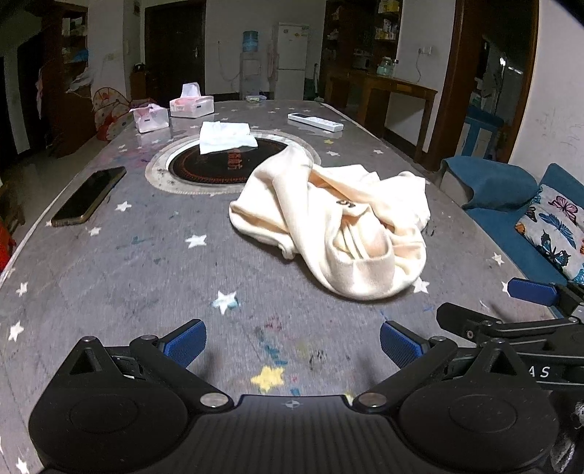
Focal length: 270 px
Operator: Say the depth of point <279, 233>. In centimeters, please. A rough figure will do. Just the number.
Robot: 25
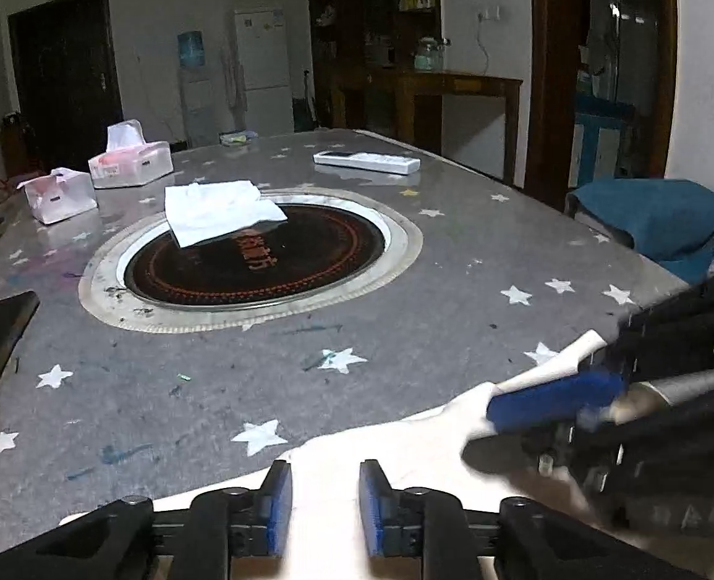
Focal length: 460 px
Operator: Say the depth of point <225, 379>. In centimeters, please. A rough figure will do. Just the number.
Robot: 24
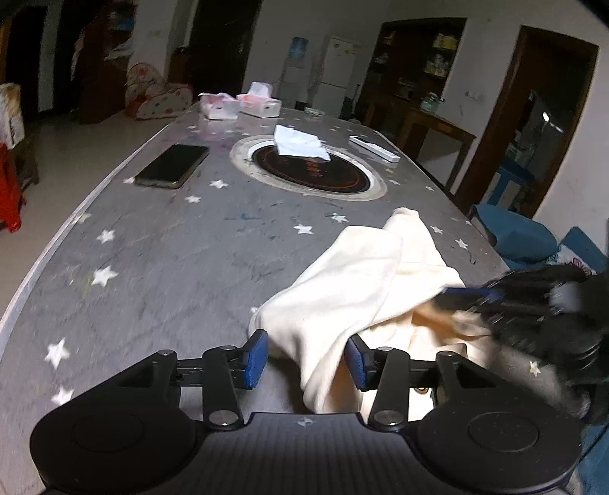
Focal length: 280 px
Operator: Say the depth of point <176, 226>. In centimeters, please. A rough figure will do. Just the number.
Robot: 30
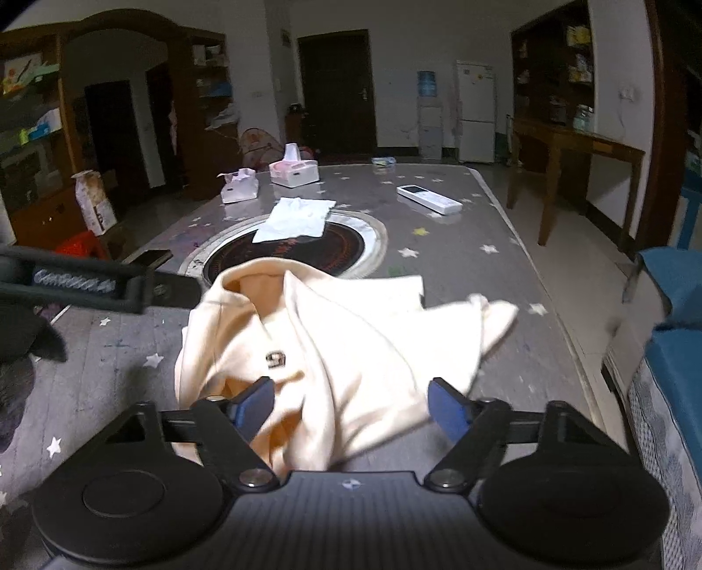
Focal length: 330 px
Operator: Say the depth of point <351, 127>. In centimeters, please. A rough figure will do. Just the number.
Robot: 431
